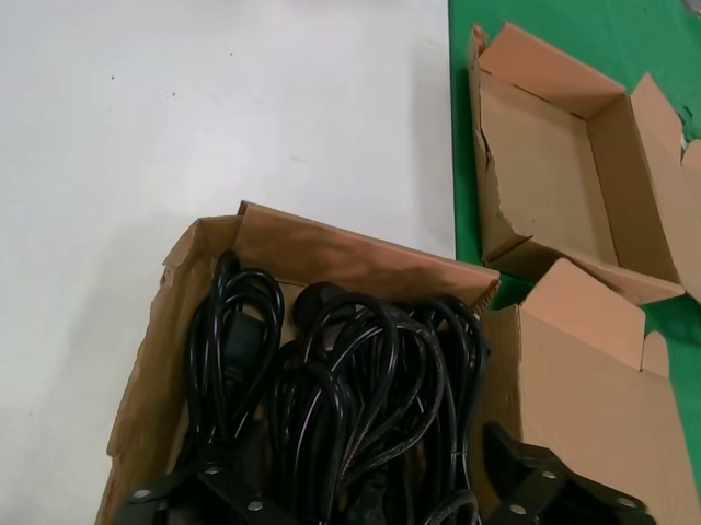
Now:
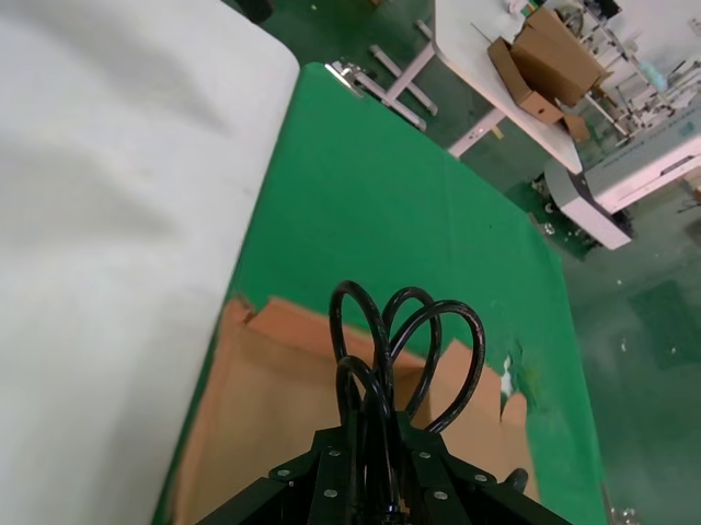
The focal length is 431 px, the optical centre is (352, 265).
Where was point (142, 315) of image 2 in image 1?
[401, 55]
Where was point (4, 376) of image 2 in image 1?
[339, 84]
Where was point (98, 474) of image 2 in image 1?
[412, 148]
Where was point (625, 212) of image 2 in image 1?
out of view
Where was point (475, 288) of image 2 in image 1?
[639, 60]
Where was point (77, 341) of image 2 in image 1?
[369, 67]
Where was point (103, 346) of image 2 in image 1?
[386, 72]
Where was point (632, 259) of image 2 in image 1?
out of view
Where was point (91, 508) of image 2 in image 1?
[416, 166]
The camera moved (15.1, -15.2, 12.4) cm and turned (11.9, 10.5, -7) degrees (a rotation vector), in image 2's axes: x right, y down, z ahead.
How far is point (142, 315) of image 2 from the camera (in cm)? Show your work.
In image 1: (401, 55)
Lens distortion: small
Without the rotation = (401, 55) rotated by (-11.9, -10.5, 7) degrees = (339, 160)
Shift in x = 339 - 142 = 197 px
Pixels from centre = 339 - 352 = -13 px
Depth = (focal length × move right - pixels from centre × move ahead) / shift = (431 × 15.1 - (-13) × 12.4) / 197 = (6508.1 - (-161.2)) / 197 = 6669.3 / 197 = 33.9 cm
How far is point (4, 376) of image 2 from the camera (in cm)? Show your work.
In image 1: (339, 84)
Lens distortion: small
Without the rotation = (339, 84) rotated by (-11.9, -10.5, 7) degrees = (278, 175)
Shift in x = 278 - 4 = 274 px
Pixels from centre = 278 - 352 = -74 px
Depth = (focal length × move right - pixels from centre × move ahead) / shift = (431 × 15.1 - (-74) × 12.4) / 274 = (6508.1 - (-917.6)) / 274 = 7425.7 / 274 = 27.1 cm
